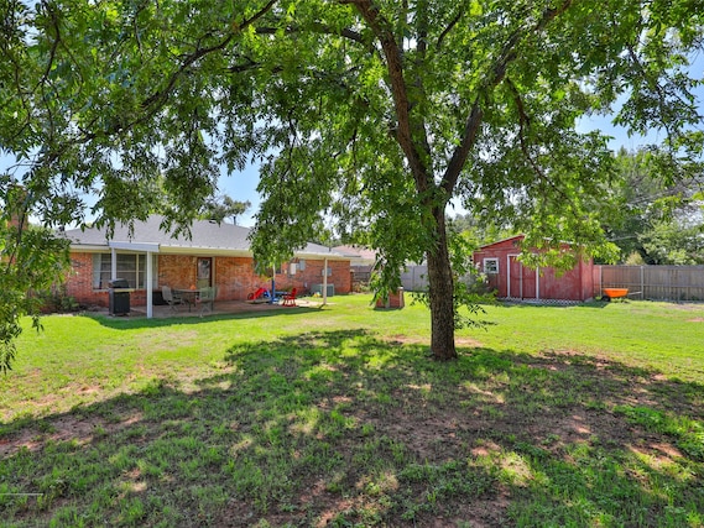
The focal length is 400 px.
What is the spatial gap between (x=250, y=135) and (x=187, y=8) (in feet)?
9.48

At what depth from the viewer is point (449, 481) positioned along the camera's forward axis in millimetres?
3155

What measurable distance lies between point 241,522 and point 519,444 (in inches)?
103

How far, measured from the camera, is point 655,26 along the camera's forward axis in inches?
184

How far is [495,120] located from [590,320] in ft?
29.8

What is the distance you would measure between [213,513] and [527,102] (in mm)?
8181

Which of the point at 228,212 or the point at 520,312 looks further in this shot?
the point at 228,212

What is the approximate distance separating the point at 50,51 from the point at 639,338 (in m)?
12.0

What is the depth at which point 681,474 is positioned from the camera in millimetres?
3414

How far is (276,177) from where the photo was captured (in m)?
6.89

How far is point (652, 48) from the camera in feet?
18.3

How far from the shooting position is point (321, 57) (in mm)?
6859

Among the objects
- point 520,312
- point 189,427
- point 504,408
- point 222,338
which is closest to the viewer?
point 189,427

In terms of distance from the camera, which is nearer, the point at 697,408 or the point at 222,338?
the point at 697,408

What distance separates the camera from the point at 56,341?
8.08 metres

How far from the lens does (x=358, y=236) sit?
8238 millimetres

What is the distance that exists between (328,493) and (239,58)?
521 centimetres

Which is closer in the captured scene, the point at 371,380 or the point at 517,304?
the point at 371,380

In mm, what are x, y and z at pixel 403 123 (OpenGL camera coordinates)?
(759, 2083, -5984)

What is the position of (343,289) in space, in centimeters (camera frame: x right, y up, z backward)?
(-52, -147, -2279)

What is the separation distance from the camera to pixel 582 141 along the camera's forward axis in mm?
7671

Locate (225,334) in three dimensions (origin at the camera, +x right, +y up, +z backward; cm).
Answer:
(-304, -169, -957)

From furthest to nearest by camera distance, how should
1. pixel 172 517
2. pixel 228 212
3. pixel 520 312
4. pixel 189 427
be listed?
pixel 228 212 > pixel 520 312 > pixel 189 427 > pixel 172 517
